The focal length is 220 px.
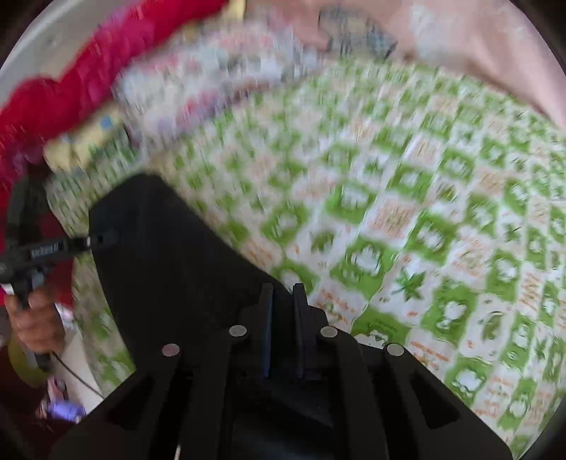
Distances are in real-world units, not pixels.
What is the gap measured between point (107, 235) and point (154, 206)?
7.1 cm

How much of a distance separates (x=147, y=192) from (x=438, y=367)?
341 mm

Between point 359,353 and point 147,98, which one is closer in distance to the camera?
point 359,353

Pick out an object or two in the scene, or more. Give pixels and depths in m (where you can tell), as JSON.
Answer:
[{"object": "pants", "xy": [169, 255], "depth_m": 0.180}, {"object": "red blanket", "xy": [88, 71]}]

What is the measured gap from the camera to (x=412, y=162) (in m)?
0.185

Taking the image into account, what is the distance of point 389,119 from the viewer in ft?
0.706

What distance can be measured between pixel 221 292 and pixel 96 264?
0.163m

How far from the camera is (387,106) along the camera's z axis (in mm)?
224

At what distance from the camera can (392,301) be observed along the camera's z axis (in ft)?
0.462

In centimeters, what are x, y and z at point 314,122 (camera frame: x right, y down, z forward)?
(4.6, -14.8, 26.4)

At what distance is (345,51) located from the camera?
1.010ft

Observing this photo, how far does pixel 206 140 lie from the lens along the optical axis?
1.100 ft

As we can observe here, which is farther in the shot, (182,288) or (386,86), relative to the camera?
(386,86)

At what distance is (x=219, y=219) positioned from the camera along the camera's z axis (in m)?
0.244

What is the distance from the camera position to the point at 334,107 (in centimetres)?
26.3

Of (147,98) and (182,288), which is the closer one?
(182,288)

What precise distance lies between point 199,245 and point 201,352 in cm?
12.7

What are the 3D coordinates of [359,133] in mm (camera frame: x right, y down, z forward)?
(93, -117, 226)
